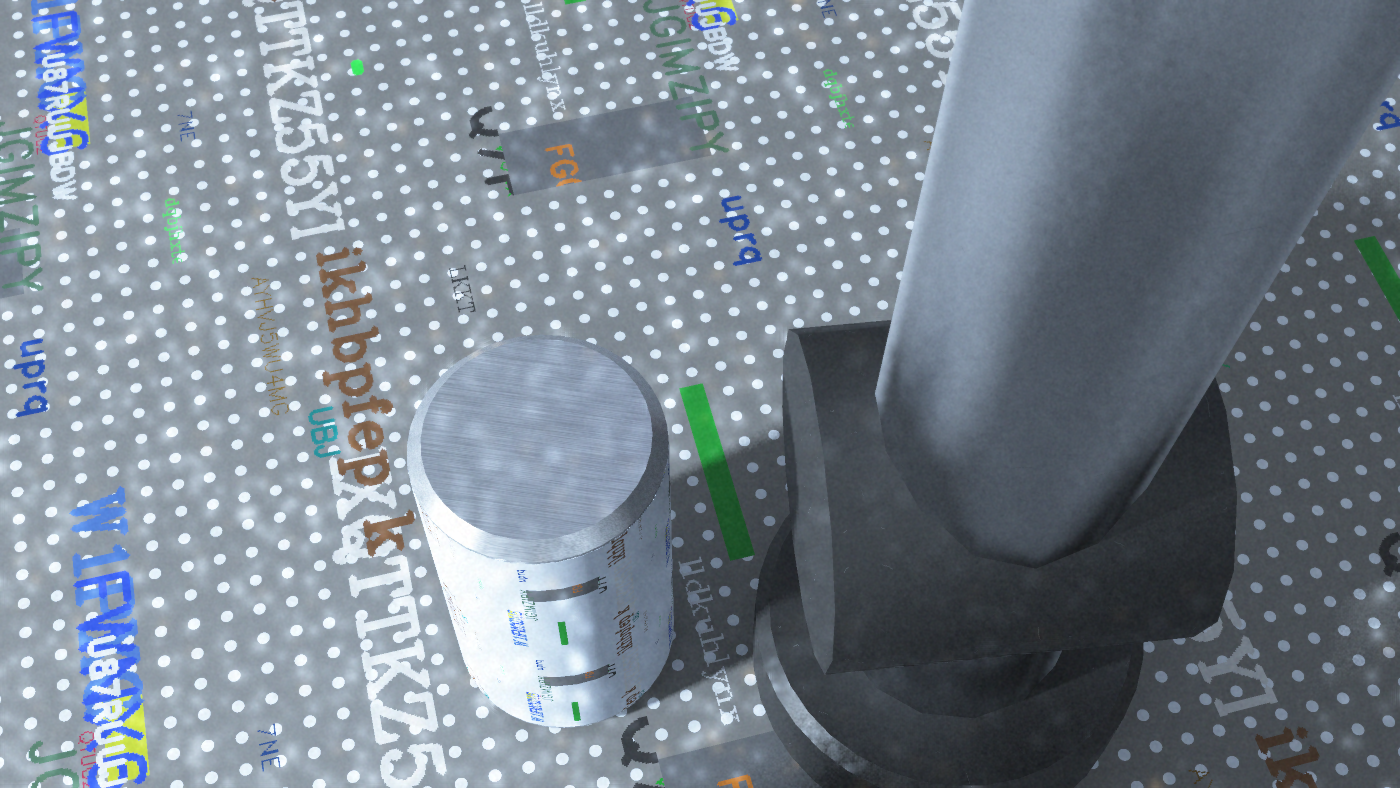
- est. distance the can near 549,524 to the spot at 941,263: 14 cm
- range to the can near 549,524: 41 cm
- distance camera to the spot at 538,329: 59 cm
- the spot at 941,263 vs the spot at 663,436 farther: the spot at 663,436
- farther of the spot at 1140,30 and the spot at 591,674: the spot at 591,674
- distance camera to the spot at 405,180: 62 cm
